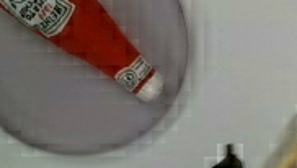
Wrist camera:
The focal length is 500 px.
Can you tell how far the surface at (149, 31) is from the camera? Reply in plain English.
The depth is 0.571 m.
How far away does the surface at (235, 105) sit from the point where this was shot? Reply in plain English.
Its depth is about 0.556 m.
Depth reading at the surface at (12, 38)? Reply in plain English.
Depth: 0.581 m.
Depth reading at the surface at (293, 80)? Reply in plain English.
About 0.553 m from the camera.
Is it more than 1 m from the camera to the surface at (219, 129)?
no
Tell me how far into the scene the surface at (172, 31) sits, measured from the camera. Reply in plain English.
Somewhere near 0.571 m.
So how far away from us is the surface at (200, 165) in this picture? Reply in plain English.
Estimated at 0.561 m.
